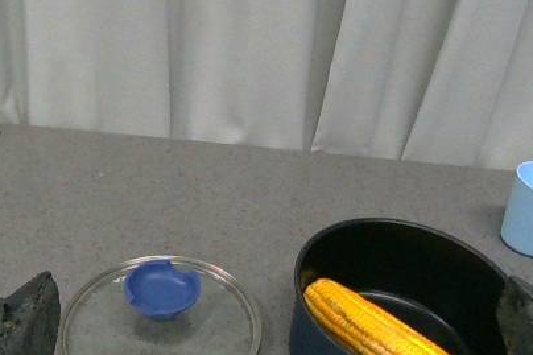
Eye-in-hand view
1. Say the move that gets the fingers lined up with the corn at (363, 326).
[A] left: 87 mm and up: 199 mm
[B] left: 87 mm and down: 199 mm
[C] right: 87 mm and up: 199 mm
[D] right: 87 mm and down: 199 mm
[D] right: 87 mm and down: 199 mm
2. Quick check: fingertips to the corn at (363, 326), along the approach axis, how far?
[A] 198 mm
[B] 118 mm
[A] 198 mm
